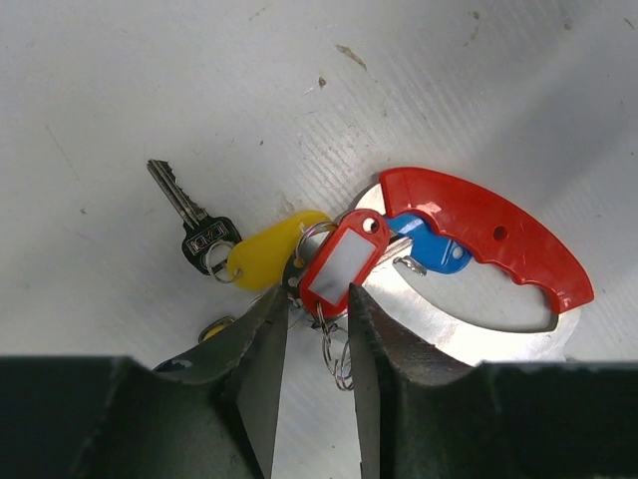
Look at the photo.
[request] If you kept only the pixel columns with index below width / 2, would the blue tag at <440, 253> still be visible?
[reply] No.
[request] To shift a digital zoom from framing the blue tag at <440, 253> to framing the yellow tag at <262, 254>, which horizontal direction must the view pan in the image, left or right?
[reply] Left.
